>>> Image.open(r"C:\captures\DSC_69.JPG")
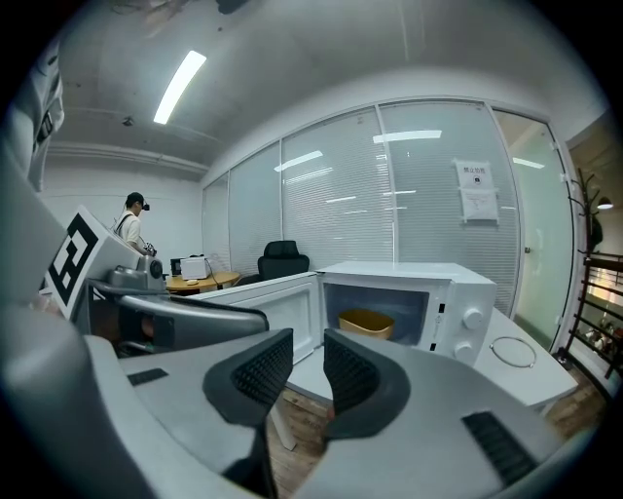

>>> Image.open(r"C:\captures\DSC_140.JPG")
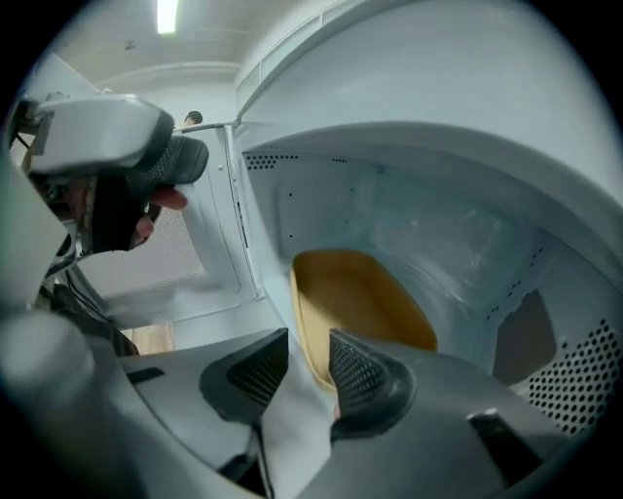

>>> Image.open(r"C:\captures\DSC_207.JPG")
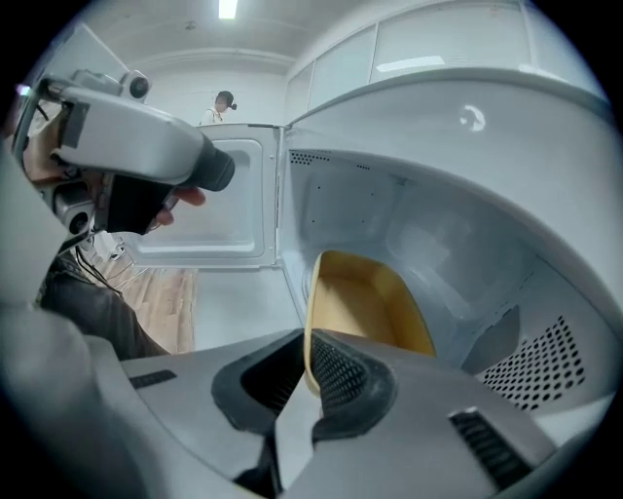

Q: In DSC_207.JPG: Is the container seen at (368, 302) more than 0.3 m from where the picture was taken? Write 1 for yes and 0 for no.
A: 0
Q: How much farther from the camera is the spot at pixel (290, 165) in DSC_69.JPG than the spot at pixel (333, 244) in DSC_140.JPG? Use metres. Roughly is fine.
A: 1.1
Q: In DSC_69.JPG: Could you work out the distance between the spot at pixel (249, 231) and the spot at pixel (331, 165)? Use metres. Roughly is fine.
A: 1.2
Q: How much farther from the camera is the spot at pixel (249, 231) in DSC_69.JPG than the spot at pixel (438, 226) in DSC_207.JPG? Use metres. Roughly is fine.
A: 1.6
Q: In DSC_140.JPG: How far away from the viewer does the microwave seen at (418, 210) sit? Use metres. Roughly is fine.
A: 0.2
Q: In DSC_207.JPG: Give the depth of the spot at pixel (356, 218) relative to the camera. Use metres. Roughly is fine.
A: 0.3
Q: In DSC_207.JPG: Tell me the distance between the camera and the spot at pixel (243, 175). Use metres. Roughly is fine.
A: 0.2
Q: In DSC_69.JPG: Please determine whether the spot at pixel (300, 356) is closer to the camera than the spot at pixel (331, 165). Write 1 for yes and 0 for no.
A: 1
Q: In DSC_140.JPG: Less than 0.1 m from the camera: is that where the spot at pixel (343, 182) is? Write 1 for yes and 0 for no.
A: 0
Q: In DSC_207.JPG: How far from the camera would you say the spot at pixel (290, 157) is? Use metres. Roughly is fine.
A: 0.2
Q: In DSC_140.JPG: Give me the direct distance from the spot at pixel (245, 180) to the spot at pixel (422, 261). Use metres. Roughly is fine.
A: 0.3
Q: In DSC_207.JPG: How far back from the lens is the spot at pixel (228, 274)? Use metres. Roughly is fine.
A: 0.3
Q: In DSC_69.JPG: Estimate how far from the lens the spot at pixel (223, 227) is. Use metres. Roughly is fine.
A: 2.1
